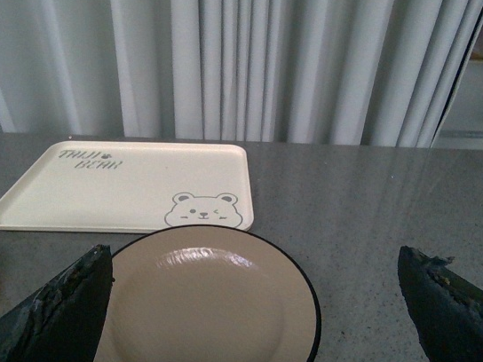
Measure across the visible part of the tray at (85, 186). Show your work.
Actual span: about 37.8 cm
Edges: (13, 184), (249, 190)
Span in pixels = sqrt((249 - 13)^2 + (190 - 184)^2) = 236 px
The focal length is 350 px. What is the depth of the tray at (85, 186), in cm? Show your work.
Distance = focal length * actual span / span in pixels = 350 * 37.8 / 236 = 56.1 cm
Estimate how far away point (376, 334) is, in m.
0.345
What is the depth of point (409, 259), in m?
0.095
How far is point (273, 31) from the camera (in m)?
0.622
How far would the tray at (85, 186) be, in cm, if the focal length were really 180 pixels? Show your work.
Distance = focal length * actual span / span in pixels = 180 * 37.8 / 236 = 28.8 cm
